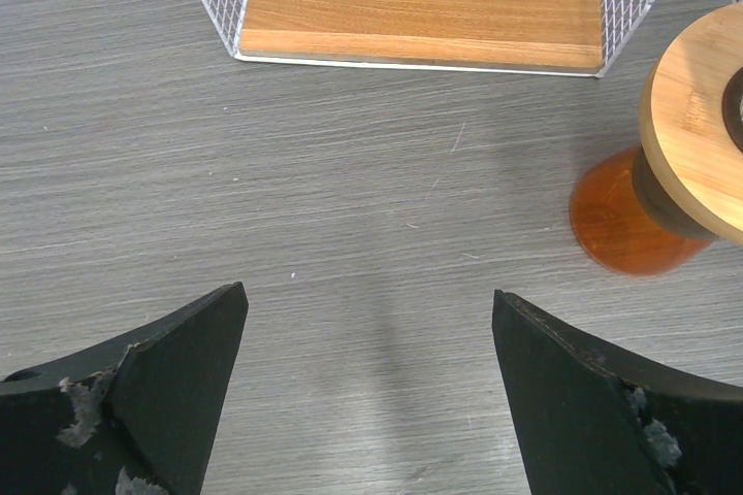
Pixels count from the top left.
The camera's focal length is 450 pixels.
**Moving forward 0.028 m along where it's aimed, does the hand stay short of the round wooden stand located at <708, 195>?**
yes

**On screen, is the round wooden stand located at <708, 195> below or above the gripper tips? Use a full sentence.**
In the photo, the round wooden stand located at <708, 195> is above the gripper tips.

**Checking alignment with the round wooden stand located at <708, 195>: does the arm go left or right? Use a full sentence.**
For alignment with the round wooden stand located at <708, 195>, the direction of travel is right.

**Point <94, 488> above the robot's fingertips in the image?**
No.

